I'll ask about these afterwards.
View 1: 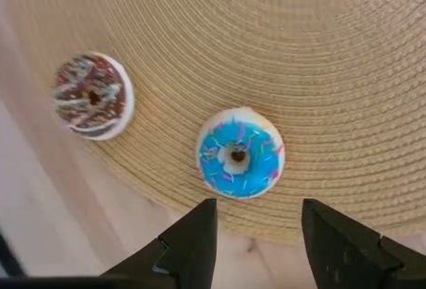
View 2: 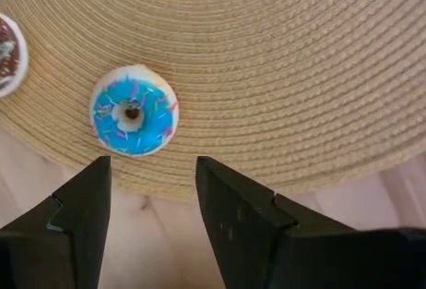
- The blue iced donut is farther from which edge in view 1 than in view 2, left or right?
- left
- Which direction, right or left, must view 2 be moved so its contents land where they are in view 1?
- right
